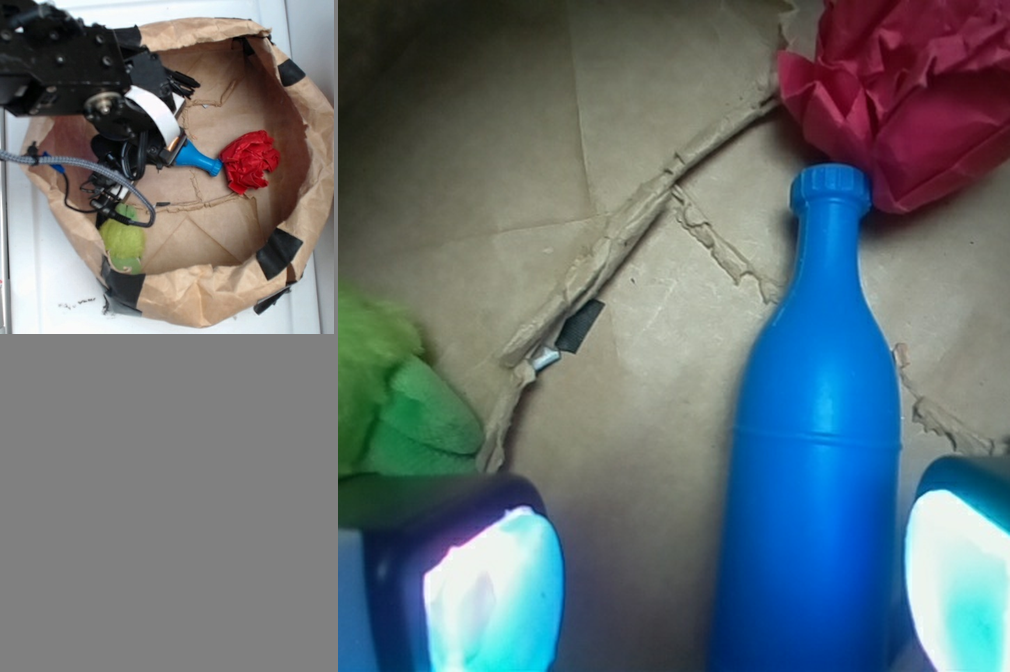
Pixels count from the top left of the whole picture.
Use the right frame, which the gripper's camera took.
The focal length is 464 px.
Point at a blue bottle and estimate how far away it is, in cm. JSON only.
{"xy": [824, 462], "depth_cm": 7.9}
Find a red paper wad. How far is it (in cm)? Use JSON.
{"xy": [937, 84], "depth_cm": 7.4}
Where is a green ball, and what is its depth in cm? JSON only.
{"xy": [354, 377], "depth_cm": 7.8}
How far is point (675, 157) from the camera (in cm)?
11.3
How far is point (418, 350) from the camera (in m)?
0.095
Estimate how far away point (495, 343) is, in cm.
10.5
